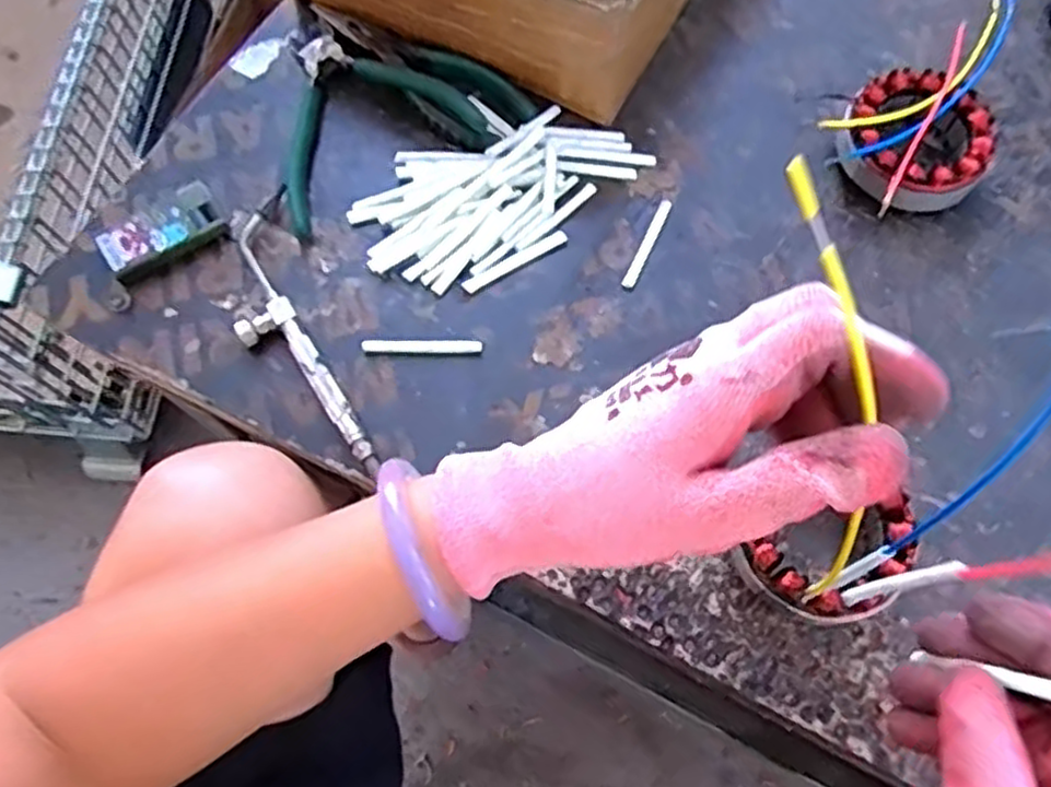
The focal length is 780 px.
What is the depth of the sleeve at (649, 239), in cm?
45.9
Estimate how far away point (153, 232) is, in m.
0.44
